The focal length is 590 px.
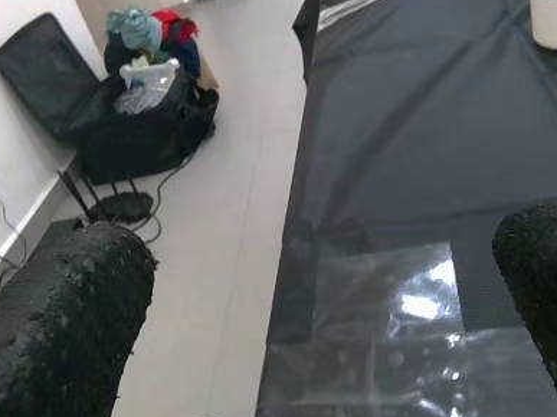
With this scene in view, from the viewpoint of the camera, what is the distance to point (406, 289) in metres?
0.233

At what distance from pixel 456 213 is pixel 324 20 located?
1.014 feet

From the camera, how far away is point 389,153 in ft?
1.034

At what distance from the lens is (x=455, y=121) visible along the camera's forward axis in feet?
1.059

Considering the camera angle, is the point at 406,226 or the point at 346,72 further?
the point at 346,72

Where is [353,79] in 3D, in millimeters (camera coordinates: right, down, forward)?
(52, -89, 401)

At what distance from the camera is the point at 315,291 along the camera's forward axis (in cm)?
24.6

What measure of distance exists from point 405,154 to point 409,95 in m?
0.068

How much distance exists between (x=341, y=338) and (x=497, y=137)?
14.7 cm

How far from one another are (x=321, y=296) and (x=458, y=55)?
0.734ft

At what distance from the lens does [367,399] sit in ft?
0.649

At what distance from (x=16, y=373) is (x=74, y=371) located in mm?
11

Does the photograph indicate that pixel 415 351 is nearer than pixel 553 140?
Yes

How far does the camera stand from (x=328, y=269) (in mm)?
255

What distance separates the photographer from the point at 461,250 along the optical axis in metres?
0.242

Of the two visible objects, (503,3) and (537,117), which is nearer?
(537,117)

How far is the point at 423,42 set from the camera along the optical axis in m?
0.417

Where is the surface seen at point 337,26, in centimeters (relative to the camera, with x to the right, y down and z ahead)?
(5.0, -15.6, 49.4)

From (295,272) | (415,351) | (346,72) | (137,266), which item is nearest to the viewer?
(137,266)

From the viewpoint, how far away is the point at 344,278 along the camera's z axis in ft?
0.814

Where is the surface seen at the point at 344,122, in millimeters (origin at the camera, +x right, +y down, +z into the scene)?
(40, -52, 355)

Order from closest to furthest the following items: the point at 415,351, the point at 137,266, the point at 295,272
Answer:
the point at 137,266
the point at 415,351
the point at 295,272

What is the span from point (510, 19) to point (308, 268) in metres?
0.263
